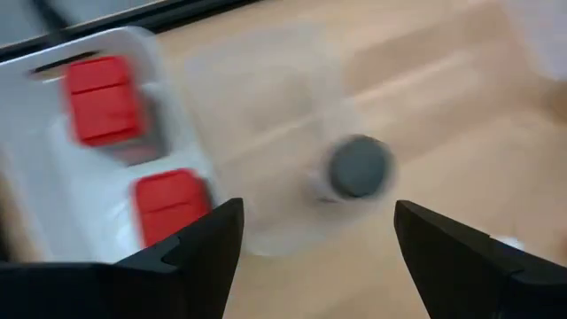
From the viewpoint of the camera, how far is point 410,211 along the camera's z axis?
0.306 feet

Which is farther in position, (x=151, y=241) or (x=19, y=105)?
(x=19, y=105)

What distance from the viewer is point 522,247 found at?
32.6 centimetres

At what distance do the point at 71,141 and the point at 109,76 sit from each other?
4.65 inches

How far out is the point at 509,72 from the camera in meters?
0.365

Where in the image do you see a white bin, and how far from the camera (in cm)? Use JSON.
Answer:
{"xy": [53, 168], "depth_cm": 27.9}

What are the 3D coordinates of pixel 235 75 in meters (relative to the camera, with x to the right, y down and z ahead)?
(-0.057, -0.096, 0.319)

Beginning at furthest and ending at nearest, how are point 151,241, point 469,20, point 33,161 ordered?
1. point 469,20
2. point 33,161
3. point 151,241

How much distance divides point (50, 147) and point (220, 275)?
0.297 m

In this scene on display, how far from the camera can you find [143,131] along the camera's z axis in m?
0.220

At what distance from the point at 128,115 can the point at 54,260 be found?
167 millimetres

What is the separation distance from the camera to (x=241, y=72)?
32.0 cm

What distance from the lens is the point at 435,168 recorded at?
0.330m

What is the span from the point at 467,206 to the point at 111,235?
0.382 m

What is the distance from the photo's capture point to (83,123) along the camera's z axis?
0.674 ft

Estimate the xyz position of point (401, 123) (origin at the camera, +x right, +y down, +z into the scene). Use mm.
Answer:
(135, -45, 334)

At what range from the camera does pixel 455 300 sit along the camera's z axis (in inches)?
2.84

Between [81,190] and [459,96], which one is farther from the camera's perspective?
[459,96]

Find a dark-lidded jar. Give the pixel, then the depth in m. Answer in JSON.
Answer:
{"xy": [360, 167], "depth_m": 0.197}
